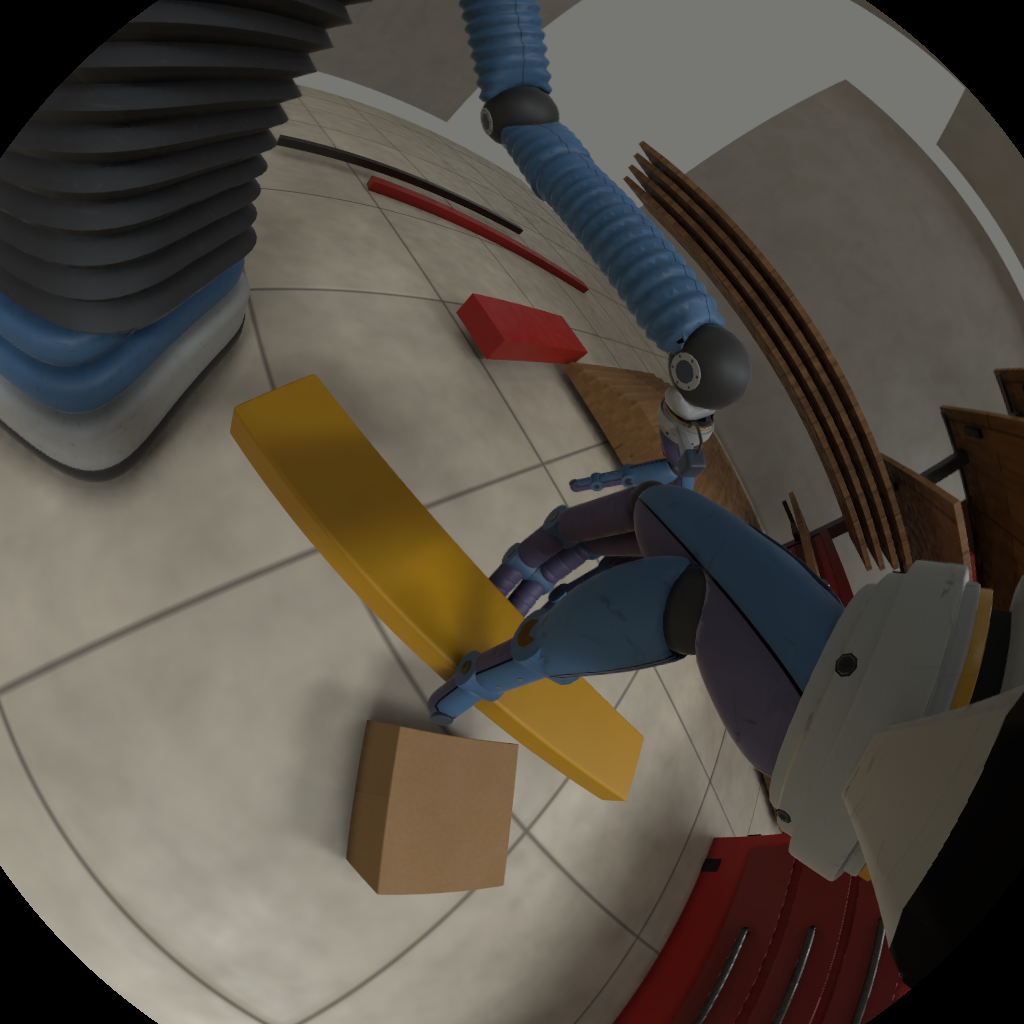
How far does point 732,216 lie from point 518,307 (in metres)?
3.467

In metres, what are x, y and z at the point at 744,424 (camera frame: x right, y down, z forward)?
(2.296, -0.864, 3.147)

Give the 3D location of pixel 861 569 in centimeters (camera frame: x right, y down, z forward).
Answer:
(363.2, 59.8, 266.6)

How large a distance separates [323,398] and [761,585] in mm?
186

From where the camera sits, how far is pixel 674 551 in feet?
0.304

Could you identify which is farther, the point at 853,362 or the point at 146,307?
the point at 853,362

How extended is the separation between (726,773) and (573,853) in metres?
0.896

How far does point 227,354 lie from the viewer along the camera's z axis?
1.628ft

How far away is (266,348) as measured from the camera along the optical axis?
1.831ft

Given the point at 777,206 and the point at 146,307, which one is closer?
the point at 146,307

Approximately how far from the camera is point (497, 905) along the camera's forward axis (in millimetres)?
385

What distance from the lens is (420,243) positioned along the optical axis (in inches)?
43.49

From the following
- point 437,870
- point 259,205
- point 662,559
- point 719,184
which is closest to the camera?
point 662,559

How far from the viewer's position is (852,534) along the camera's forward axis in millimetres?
1328

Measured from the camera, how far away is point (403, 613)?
0.146m

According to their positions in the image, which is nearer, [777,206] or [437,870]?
[437,870]

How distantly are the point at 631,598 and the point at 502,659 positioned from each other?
6.2cm

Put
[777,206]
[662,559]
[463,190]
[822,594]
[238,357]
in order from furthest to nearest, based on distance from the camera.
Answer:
[777,206] → [463,190] → [238,357] → [662,559] → [822,594]

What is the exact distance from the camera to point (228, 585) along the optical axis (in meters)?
0.393

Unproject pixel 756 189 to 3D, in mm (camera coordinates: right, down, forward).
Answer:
(2428, -3203, 2155)

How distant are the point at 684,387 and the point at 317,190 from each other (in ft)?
4.705

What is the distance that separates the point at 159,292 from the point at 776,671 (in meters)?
0.501

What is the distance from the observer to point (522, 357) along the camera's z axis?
1030mm
